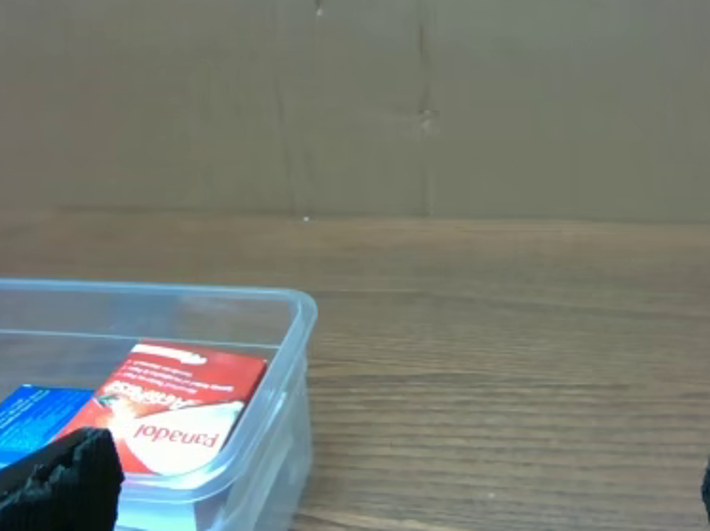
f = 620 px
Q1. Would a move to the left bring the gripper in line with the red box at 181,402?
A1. yep

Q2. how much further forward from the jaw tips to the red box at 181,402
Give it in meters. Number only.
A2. 0.157

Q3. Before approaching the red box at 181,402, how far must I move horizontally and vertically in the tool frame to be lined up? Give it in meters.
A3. 0.104 left, 0.118 down

